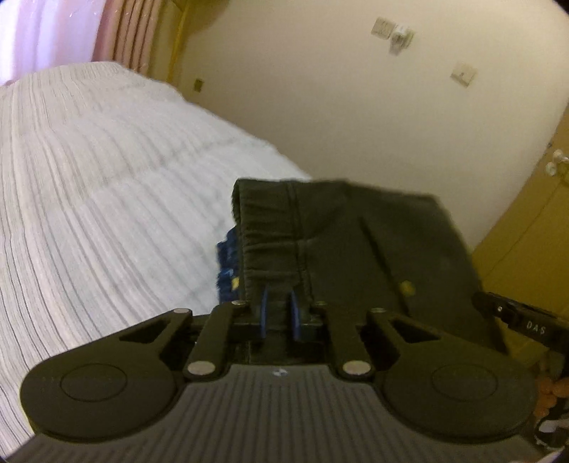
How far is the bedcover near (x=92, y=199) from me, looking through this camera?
10.1 in.
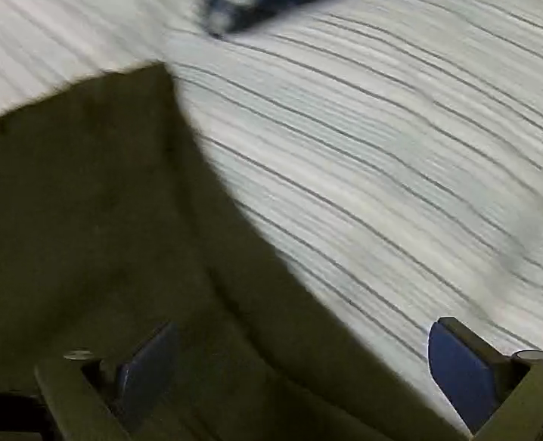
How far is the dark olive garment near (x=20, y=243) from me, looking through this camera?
11.5 in.
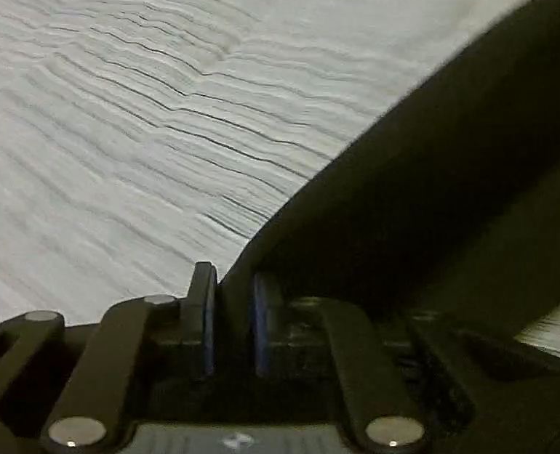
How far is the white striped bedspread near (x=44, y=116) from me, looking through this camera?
15.4 in.
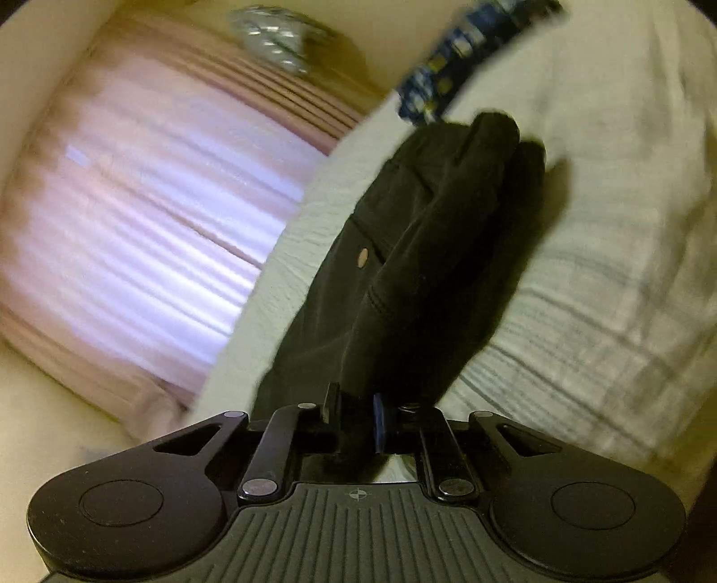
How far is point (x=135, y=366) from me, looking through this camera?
71.1 in.
